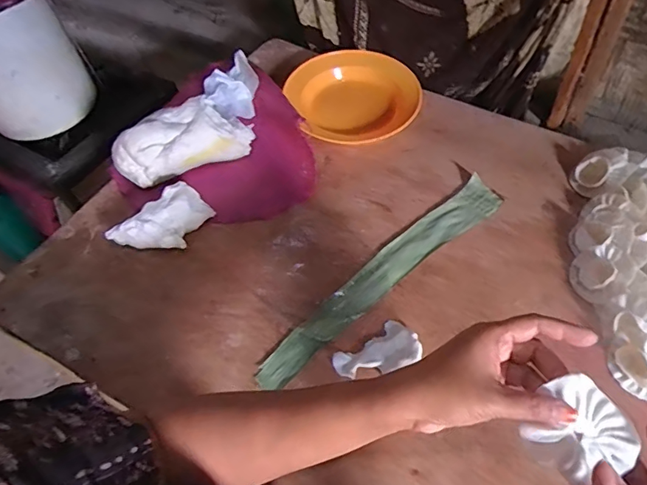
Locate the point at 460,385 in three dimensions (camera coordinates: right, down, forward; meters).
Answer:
(0.095, 0.099, 0.327)

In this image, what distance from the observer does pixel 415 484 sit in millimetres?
491

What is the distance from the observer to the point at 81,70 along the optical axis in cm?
98.1

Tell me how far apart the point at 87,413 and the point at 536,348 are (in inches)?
12.82

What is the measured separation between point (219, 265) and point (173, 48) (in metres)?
0.813

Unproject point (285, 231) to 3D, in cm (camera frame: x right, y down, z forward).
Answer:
(-5.2, -1.5, 68.0)

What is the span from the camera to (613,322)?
1.751 ft

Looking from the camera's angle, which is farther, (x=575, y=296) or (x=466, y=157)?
(x=466, y=157)

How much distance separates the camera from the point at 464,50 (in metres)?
0.757

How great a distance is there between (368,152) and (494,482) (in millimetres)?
485

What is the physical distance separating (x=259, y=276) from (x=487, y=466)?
14.03 inches

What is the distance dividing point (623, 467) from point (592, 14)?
0.617 metres

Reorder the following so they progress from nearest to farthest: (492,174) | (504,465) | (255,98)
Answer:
(504,465) < (492,174) < (255,98)

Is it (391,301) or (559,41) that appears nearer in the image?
(391,301)

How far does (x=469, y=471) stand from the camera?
494 millimetres

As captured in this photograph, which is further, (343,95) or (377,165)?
(343,95)

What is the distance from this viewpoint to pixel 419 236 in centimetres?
65.9

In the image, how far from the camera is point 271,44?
0.928m

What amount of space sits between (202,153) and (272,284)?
0.745ft

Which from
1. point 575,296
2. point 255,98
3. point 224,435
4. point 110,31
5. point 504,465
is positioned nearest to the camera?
point 224,435

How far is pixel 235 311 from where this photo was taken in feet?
2.056

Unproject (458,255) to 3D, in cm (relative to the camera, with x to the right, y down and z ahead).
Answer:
(18.2, 1.8, 63.4)

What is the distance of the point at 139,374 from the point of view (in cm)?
58.8
